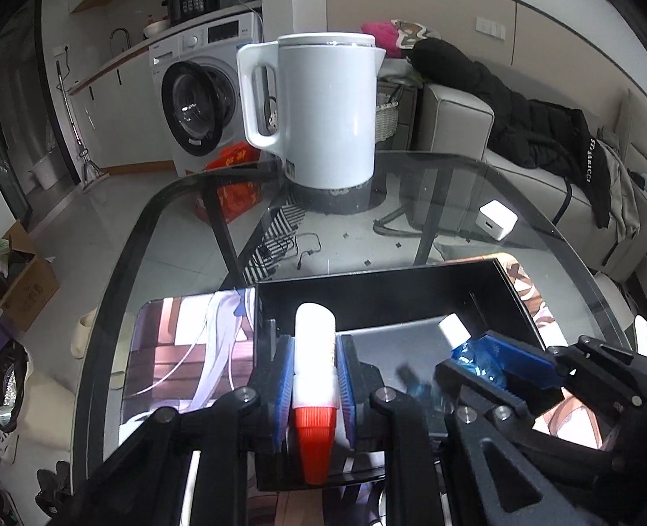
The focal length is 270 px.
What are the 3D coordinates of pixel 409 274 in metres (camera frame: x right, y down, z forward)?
(0.058, 0.007, 0.173)

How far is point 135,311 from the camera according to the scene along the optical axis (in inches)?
9.17

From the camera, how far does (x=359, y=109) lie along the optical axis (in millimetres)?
313

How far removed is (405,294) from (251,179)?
0.326 meters

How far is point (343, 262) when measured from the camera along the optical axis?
0.912 ft

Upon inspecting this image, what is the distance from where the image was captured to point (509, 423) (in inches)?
2.58

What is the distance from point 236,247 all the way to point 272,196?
0.357ft

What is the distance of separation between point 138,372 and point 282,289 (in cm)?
16.1

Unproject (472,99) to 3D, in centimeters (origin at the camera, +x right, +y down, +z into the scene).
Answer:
(49.5, -54.3, 65.9)

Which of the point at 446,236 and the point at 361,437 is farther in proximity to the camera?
the point at 446,236

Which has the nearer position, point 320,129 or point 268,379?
point 268,379

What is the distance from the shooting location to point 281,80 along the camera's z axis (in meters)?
0.293

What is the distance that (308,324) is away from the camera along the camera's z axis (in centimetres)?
11.8

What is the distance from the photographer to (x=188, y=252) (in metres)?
0.298

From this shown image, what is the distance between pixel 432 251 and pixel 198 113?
1.239 metres

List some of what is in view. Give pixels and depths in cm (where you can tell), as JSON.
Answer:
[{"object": "black box", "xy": [383, 296], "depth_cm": 18.3}, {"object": "small blue bottle", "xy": [476, 358], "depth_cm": 11.7}, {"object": "white charger cube", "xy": [496, 219], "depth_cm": 29.8}, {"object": "red cap", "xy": [316, 437], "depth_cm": 9.1}, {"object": "printed mat", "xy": [179, 341], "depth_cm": 20.7}, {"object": "glass bench", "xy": [535, 237]}]

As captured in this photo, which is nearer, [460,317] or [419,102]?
[460,317]

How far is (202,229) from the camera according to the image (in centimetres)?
32.7
